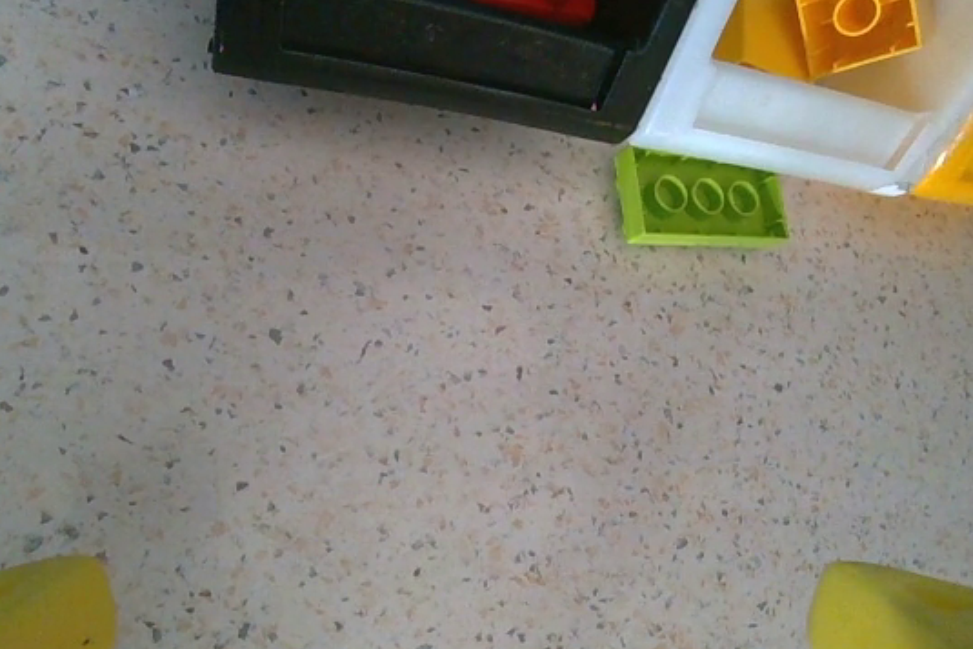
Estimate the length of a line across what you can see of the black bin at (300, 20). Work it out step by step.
True size ≈ 12.0 cm
Edges: (217, 21), (684, 21)
Size in the image = 684 - 217 = 467 px
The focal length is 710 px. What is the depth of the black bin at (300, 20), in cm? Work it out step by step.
Depth = focal length × true size / size in the image = 710 × 12.0 / 467 = 18.2 cm
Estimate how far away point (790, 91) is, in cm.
21.8
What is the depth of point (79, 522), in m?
0.164
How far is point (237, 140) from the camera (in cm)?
19.5
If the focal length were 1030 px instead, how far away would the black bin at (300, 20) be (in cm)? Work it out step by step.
Depth = focal length × true size / size in the image = 1030 × 12.0 / 467 = 26.5 cm
